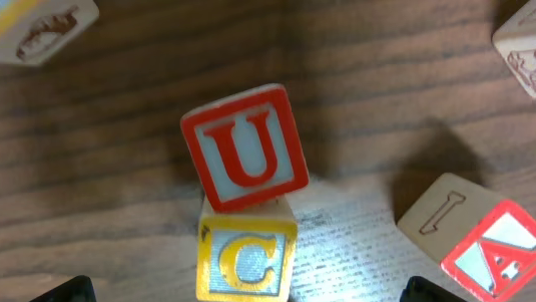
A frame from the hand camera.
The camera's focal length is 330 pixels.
**Question:** To push the yellow-faced cube near (246, 237) closer to the block near (491, 247), which way in the camera image should the gripper shove it, left or right?
**Answer:** right

**Question:** If the gripper and the block near (491, 247) were listed in the camera's left-to-right order, would the block near (491, 247) come first?
**Answer:** no

